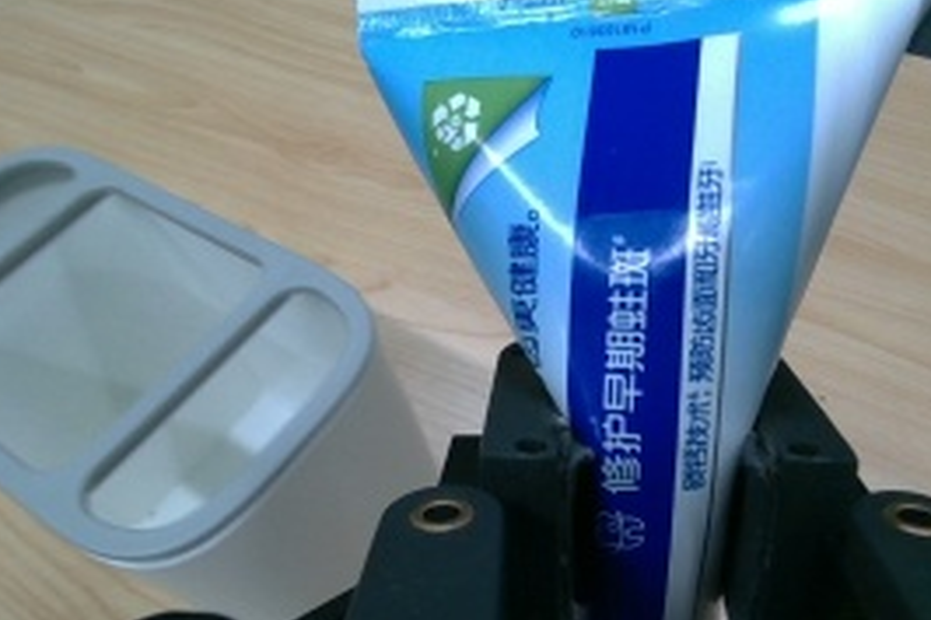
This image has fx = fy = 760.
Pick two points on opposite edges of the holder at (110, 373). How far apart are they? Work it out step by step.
Physical size ~ 7.8 cm
Edges: (29, 511), (246, 236)
Size in pixels = sqrt((246 - 29)**2 + (511 - 236)**2) = 350 px
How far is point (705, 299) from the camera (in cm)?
7.7
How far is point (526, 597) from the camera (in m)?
0.080
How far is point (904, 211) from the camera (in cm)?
32.2
